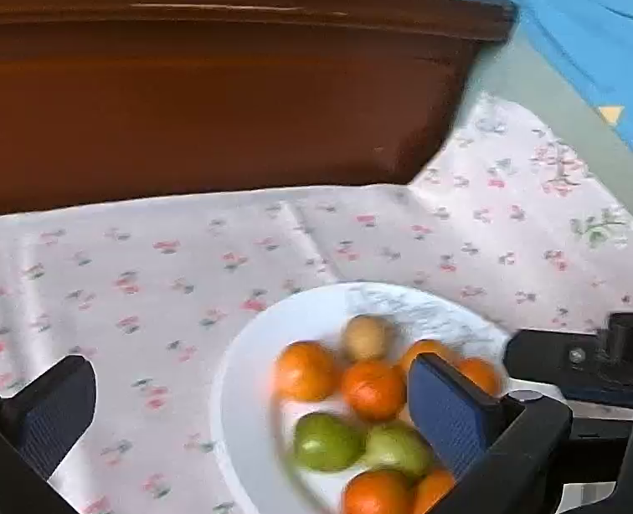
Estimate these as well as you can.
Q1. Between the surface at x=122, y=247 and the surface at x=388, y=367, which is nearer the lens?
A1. the surface at x=388, y=367

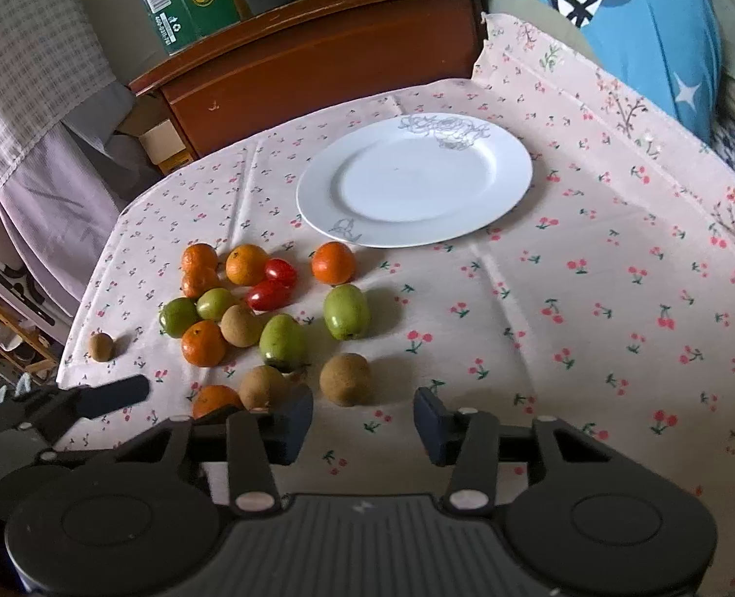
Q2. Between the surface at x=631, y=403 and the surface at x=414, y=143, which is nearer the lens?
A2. the surface at x=631, y=403

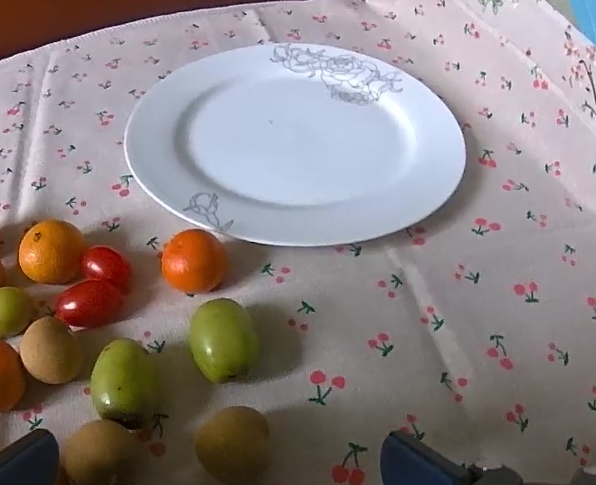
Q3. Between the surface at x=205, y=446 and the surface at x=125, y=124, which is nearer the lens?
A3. the surface at x=205, y=446

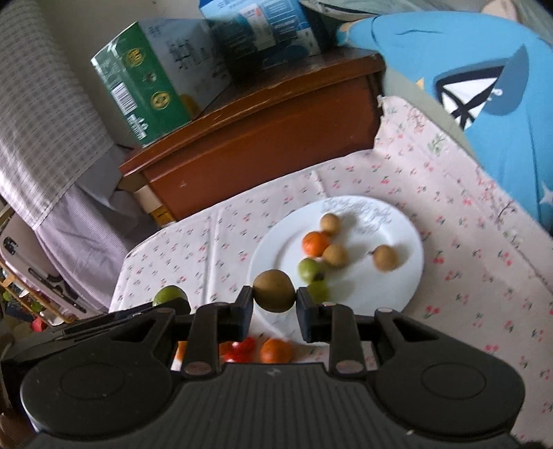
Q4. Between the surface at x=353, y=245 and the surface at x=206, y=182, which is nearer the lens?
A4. the surface at x=353, y=245

